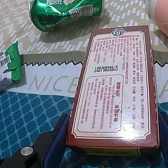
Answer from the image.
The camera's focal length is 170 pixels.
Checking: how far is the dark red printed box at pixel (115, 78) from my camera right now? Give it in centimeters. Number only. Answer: 12.4
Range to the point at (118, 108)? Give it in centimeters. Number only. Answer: 10.8
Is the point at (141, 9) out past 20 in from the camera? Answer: nope
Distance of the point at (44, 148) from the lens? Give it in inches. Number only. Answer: 3.3
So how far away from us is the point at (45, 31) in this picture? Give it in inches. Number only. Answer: 9.5
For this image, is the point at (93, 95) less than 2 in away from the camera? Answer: nope
